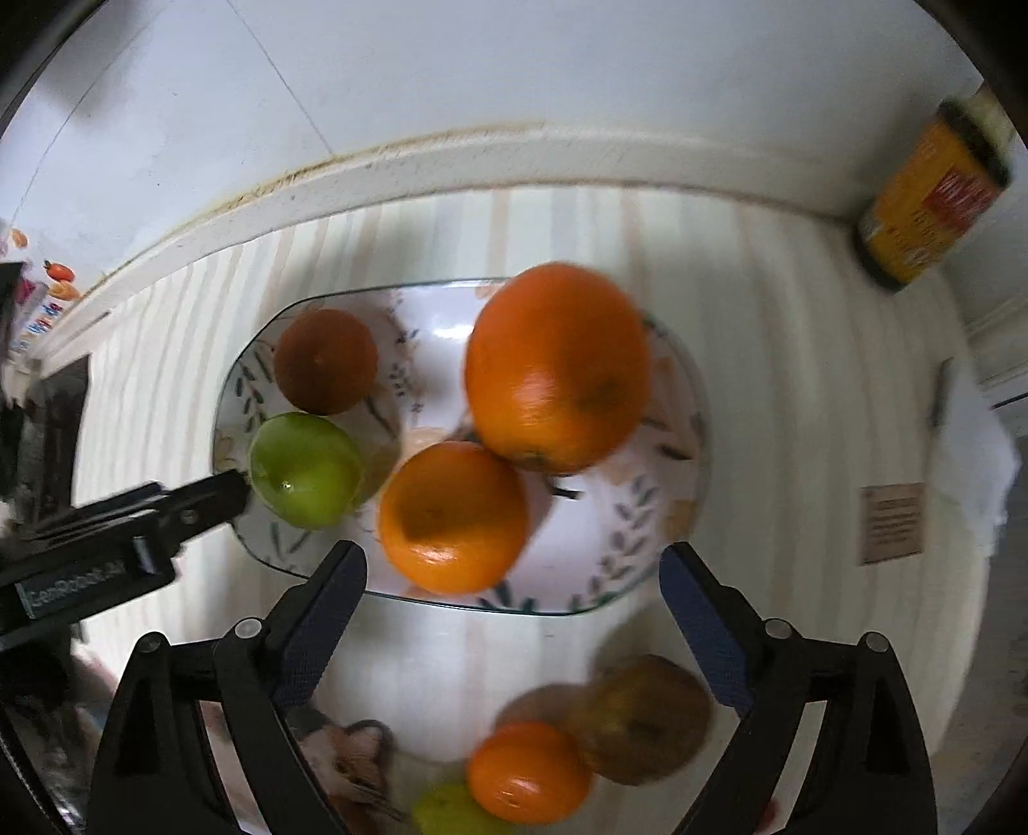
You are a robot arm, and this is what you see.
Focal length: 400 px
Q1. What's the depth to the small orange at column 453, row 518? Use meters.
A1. 0.141 meters

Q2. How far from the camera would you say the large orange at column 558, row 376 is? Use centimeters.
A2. 12.7 centimeters

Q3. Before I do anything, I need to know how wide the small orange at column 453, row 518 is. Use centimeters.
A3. 5.9 centimeters

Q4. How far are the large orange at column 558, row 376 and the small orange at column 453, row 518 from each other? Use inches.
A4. 2.4 inches

